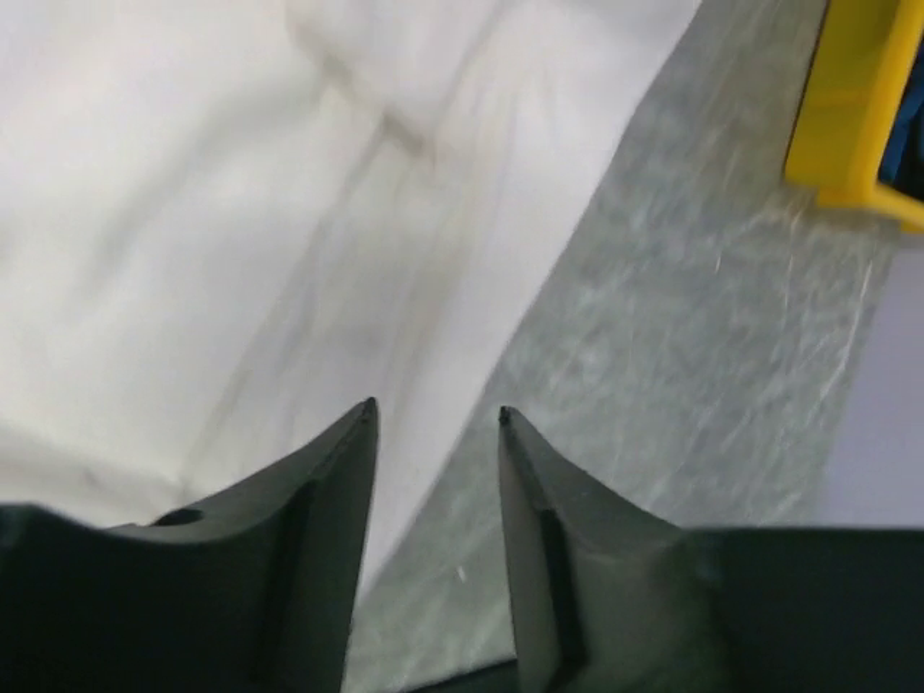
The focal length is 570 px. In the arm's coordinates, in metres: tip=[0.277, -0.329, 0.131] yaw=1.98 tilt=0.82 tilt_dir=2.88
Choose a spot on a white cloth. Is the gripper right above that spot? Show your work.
White cloth: pixel (280, 212)
Going straight down, the gripper lands at: (296, 329)
Gap right in the picture ≈ -0.004 m
Gap up in the picture ≈ 0.049 m
Picture right, in the arm's axes = (cos(yaw), sin(yaw)) = (cos(1.98), sin(1.98)) = (-0.398, 0.917)
Picture up, in the arm's axes = (-sin(yaw), cos(yaw)) = (-0.917, -0.398)
Move = gap right × picture right + gap up × picture up = -0.004 × (-0.398, 0.917) + 0.049 × (-0.917, -0.398) = (-0.043, -0.023) m
Goal = tip + move = (0.277, -0.329) + (-0.043, -0.023) = (0.234, -0.352) m
Length of the move = √((-0.043)² + (-0.023)²) = 0.049 m
Lined up (within 0.02 m)? 0.049 ≥ 0.02, so no
